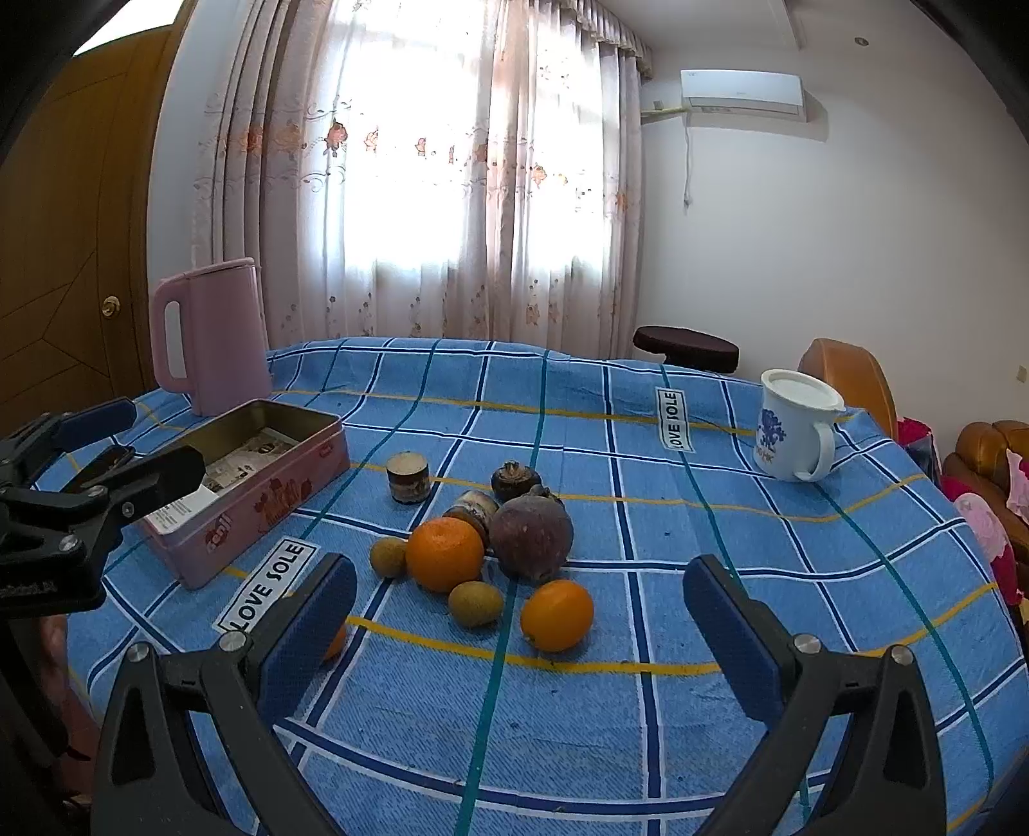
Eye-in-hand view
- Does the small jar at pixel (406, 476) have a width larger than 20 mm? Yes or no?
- yes
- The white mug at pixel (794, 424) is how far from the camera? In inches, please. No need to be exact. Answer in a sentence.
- The white mug at pixel (794, 424) sits 13 in from the camera.
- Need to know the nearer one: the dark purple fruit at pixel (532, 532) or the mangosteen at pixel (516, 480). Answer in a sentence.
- Measured from the camera, the closer of the dark purple fruit at pixel (532, 532) and the mangosteen at pixel (516, 480) is the dark purple fruit.
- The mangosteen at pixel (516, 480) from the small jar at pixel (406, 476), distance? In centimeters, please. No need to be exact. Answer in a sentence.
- The 3D distance between the mangosteen at pixel (516, 480) and the small jar at pixel (406, 476) comes to 8 cm.
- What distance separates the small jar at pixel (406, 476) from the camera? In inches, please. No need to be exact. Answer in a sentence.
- The z-distance from the camera to the small jar at pixel (406, 476) is 11 in.
